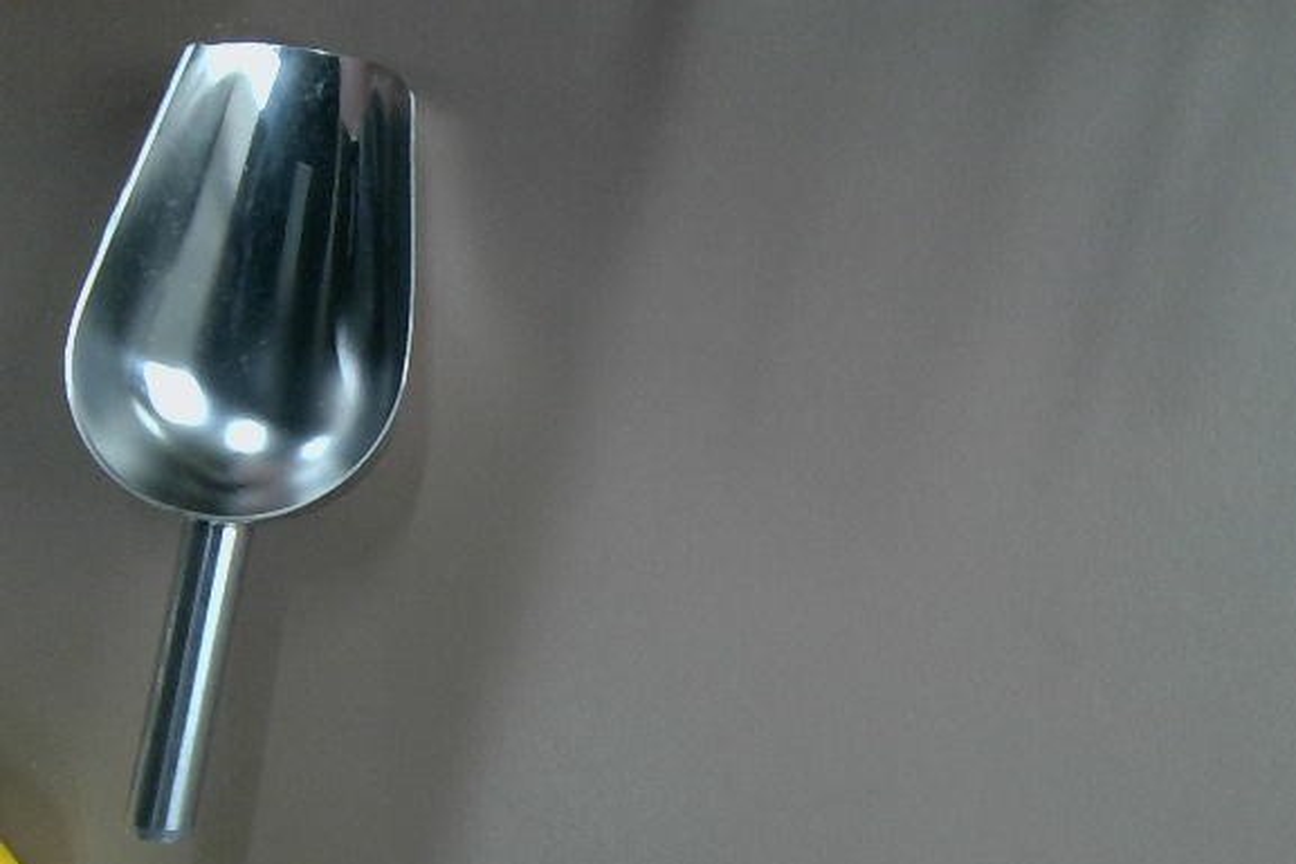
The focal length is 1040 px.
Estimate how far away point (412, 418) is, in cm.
33.5
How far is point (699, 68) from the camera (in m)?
0.32
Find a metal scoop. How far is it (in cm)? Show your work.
Location: (236, 353)
Edges: (67, 376), (341, 483)
Span in the image = sqrt((341 - 67)^2 + (483 - 376)^2) = 294 px
True span ≈ 8.1 cm
Distance from the camera = focal length * true span / span in the image = 1040 * 8.1 / 294 = 28.7 cm
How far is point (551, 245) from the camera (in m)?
0.33
